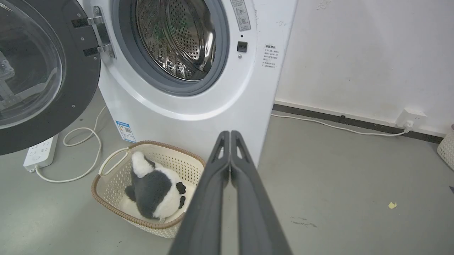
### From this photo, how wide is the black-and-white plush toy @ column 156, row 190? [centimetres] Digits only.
19.5

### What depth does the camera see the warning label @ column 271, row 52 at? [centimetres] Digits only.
36.8

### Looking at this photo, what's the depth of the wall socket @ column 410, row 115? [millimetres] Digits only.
808

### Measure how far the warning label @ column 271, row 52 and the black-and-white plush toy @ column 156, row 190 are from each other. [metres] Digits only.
0.473

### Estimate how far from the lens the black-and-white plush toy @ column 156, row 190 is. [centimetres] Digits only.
50.2

